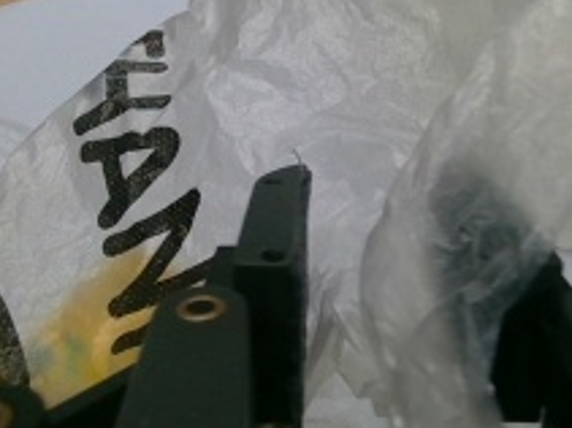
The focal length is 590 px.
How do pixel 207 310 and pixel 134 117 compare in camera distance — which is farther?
pixel 134 117

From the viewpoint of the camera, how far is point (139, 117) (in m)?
0.150

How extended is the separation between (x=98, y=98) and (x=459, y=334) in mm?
116

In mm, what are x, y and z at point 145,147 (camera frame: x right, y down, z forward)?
(-34, -16, 145)

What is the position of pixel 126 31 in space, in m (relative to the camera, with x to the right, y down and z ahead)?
(-0.110, -0.126, 0.403)

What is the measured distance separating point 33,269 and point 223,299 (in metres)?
0.078

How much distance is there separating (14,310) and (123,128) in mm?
50

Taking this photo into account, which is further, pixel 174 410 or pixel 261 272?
pixel 261 272

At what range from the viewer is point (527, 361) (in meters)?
0.081

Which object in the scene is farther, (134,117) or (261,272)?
(134,117)

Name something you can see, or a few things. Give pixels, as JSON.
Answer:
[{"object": "bag", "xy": [280, 31]}]

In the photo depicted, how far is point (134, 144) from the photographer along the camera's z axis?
147 millimetres

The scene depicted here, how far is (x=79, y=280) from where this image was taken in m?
0.133

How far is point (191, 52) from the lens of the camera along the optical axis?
0.156 meters

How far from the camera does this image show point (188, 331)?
69mm

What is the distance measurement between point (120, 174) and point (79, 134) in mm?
20

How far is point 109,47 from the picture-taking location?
1.284 ft

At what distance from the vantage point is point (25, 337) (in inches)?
4.69
